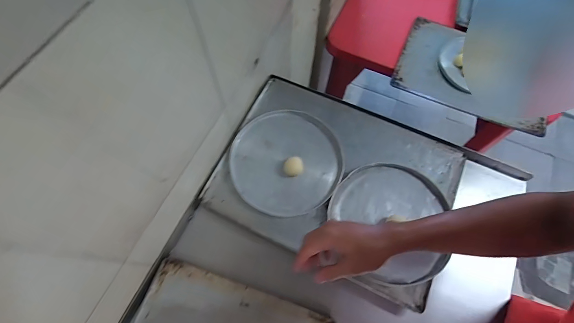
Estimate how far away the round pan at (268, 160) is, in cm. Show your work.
Edge pixels: (228, 163), (344, 163)
Actual size ≈ 23.8 cm
Size in the image = 344 − 228 = 116 px
Focal length ≈ 290 px
Depth = focal length × actual size ÷ size in the image = 290 × 23.8 ÷ 116 = 59.5 cm
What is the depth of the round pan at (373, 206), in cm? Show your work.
Edge pixels: (326, 210), (449, 209)
Actual size ≈ 22.9 cm
Size in the image = √((449 − 326)² + (210 − 209)²) = 123 px
Depth = focal length × actual size ÷ size in the image = 290 × 22.9 ÷ 123 = 54.0 cm
